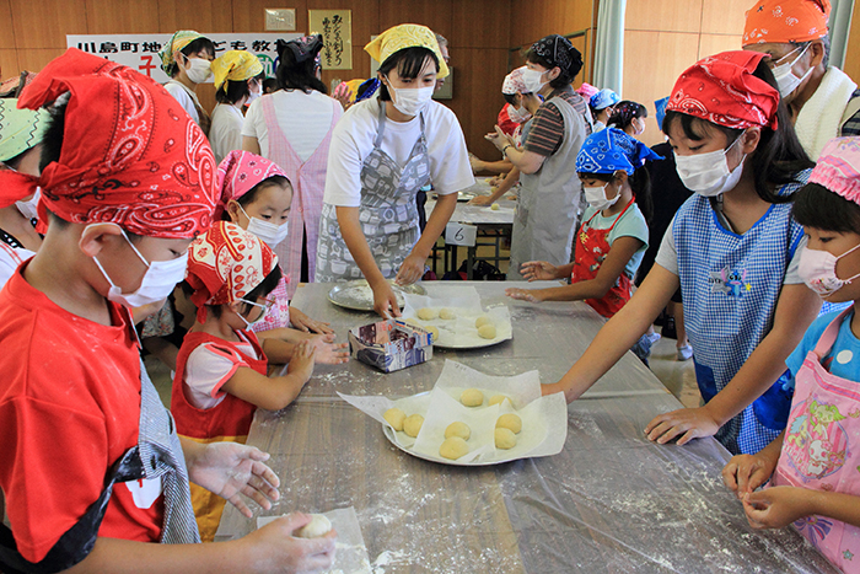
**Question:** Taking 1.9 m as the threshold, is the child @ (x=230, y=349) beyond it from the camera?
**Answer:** no

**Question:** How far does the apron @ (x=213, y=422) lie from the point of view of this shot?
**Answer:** 1.31 m

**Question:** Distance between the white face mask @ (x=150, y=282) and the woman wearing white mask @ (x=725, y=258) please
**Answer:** 0.98 m

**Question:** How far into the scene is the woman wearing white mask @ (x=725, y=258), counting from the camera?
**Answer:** 1.32 m

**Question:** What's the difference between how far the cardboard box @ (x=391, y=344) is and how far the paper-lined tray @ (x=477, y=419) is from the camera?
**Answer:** 0.19 m

